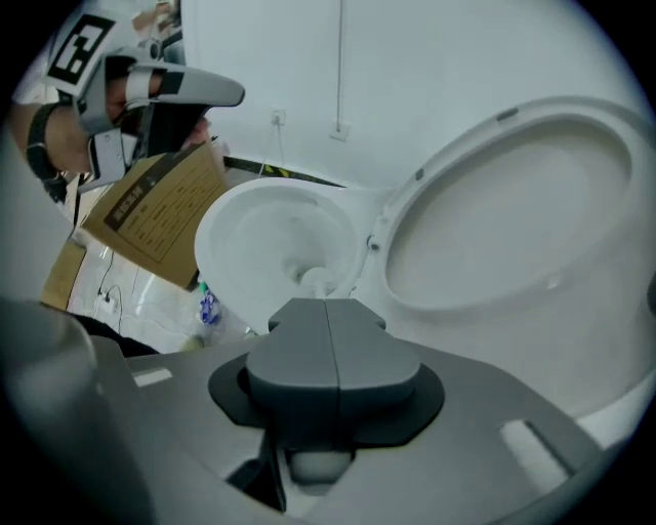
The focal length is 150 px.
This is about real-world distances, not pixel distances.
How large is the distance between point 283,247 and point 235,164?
91.3cm

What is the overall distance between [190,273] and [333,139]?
2.976 feet

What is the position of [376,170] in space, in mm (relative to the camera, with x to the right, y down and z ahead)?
(256, -477, 759)

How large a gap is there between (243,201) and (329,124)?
596 millimetres

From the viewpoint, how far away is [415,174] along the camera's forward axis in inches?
10.51

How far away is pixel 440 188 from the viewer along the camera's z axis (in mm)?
210

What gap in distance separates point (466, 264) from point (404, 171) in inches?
30.51

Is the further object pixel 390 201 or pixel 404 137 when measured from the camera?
pixel 404 137

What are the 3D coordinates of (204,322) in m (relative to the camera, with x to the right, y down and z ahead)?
(-0.532, 0.273, 0.528)

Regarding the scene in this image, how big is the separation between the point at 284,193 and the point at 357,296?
13.52 inches

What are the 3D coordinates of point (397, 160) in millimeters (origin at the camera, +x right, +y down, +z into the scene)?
(342, -495, 672)

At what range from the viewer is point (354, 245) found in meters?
0.372

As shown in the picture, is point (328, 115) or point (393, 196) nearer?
point (393, 196)

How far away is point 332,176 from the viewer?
870 millimetres

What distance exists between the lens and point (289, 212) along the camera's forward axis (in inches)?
17.89

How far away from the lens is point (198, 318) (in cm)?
53.0

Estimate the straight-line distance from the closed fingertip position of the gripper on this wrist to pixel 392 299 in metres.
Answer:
0.093

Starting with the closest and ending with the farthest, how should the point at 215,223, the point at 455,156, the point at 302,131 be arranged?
the point at 455,156
the point at 215,223
the point at 302,131

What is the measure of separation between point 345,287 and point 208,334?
2.095 feet

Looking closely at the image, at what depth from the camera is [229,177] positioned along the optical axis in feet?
2.920

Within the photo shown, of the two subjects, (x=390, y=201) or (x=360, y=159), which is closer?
(x=390, y=201)

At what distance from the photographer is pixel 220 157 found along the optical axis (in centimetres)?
82.8

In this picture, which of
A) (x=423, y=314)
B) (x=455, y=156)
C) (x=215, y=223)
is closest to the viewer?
(x=423, y=314)

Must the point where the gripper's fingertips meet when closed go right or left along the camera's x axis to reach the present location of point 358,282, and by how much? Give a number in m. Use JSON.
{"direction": "right", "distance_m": 0.057}

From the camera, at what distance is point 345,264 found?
1.283ft

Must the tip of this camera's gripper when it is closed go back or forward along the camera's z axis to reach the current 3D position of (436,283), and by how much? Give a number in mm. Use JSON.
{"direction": "forward", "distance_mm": 54}

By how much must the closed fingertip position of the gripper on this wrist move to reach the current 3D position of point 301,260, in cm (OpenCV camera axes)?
(-8.6, -4.5, 40.9)
